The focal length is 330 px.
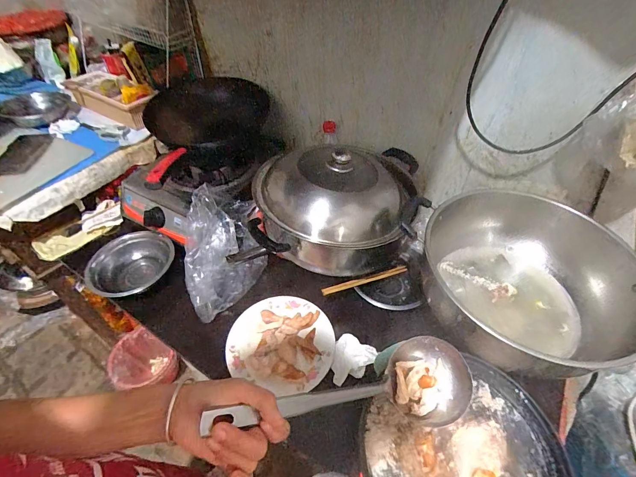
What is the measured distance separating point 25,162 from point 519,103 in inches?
42.84

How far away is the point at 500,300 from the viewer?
59.0 centimetres

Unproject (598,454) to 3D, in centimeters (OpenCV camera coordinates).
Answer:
(50.7, 39.1, 59.0)

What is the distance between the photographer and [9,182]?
728mm

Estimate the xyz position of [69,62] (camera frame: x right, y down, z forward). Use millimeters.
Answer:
(-769, -544, 1009)

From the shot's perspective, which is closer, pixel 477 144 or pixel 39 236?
pixel 477 144

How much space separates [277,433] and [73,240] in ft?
2.557

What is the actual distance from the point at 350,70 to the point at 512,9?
1.178 feet

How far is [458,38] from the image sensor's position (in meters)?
0.590

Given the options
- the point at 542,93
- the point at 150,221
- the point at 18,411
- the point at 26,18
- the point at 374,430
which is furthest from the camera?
the point at 26,18

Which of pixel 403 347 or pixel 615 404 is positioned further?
pixel 615 404

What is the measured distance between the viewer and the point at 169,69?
0.891 m

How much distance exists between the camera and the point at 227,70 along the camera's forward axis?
90.1cm

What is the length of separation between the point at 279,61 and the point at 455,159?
19.59 inches

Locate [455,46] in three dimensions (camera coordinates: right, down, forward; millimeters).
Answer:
(256, -356, 606)

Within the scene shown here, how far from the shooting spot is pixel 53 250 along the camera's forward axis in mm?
801

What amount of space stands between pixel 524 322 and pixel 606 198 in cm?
27.5

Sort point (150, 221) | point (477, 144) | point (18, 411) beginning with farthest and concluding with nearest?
point (150, 221), point (477, 144), point (18, 411)

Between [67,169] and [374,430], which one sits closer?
[374,430]

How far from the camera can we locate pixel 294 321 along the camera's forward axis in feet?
2.094

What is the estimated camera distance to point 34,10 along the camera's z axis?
1.011m

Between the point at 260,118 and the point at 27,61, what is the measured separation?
0.760 metres

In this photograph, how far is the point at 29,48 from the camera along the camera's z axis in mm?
1005
